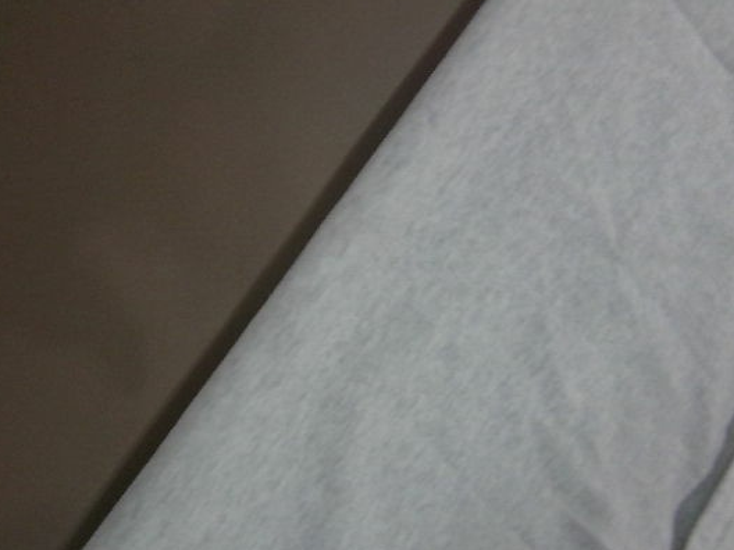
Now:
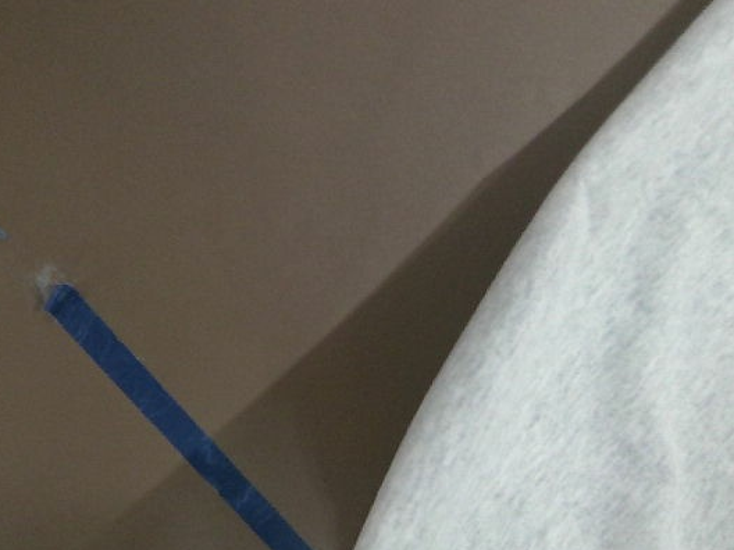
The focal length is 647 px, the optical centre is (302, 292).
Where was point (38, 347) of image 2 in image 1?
out of view
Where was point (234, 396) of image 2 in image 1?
out of view
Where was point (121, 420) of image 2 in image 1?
out of view
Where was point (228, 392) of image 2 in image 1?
out of view
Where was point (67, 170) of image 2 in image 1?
out of view
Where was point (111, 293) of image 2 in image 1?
out of view
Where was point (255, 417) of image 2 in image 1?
out of view
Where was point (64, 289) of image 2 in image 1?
out of view
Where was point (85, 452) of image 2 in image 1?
out of view
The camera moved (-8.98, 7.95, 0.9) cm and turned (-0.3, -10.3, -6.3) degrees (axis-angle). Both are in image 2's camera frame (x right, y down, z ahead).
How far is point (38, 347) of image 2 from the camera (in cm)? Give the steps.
Same point in image 1: out of view, so can't triangulate
Depth by eye ~ 19.8 cm
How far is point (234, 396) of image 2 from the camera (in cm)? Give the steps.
Same point in image 1: out of view, so can't triangulate
Depth by eye ~ 21.3 cm
